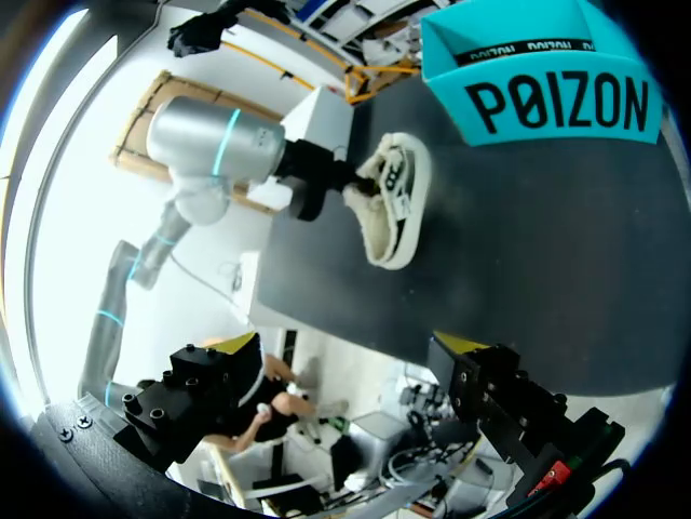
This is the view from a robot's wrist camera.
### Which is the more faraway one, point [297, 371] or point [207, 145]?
point [297, 371]

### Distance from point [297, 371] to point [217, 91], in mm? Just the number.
2389

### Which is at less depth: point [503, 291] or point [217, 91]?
point [503, 291]

